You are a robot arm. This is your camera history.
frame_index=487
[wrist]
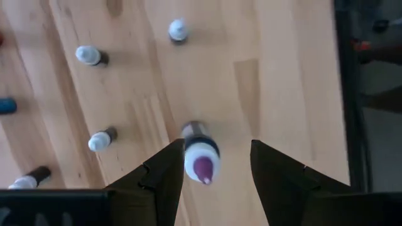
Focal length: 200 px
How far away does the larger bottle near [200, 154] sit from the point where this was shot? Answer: 15.1 cm
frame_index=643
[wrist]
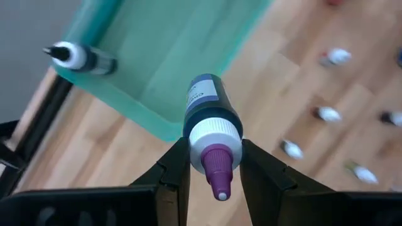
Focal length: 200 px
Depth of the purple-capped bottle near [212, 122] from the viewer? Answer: 10.0 cm
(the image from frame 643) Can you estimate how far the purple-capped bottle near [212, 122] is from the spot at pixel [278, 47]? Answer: 25.7 cm
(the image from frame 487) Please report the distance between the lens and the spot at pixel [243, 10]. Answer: 23.3 cm
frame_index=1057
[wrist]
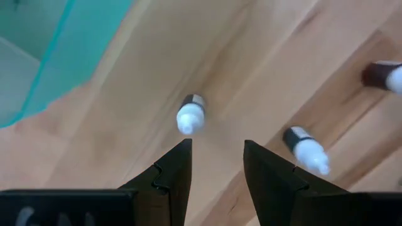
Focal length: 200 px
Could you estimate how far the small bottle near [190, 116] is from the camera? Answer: 12.6 cm
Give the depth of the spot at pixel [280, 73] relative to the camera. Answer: 15.2 cm
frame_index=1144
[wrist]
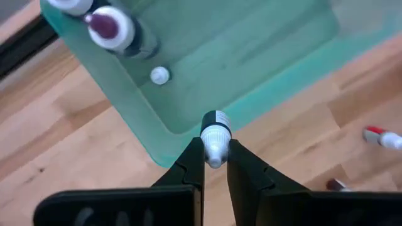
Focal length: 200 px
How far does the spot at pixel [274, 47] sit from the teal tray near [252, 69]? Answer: 3.5 cm
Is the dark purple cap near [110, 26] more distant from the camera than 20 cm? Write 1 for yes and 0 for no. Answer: 0
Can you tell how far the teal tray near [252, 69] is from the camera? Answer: 24.0 cm
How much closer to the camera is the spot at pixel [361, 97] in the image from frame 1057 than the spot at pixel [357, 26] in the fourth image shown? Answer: 7.6 cm
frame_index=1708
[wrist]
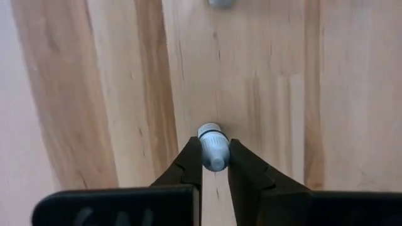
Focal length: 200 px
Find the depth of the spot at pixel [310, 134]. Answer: 14.4 cm
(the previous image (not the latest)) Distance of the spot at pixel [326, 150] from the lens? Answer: 26.4 cm
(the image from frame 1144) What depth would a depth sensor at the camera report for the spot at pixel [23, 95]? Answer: 24.2 cm
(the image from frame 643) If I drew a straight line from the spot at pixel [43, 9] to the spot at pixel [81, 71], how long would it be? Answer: 97.9 cm
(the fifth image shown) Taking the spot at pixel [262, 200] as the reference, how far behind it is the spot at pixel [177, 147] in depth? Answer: 8.1 cm
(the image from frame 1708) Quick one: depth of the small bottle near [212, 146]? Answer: 9.9 cm
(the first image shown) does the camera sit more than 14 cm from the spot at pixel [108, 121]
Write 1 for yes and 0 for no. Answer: 1
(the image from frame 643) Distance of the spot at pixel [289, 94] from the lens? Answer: 31.6 cm
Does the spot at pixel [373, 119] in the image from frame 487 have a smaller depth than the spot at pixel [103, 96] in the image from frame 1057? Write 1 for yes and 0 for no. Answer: 0
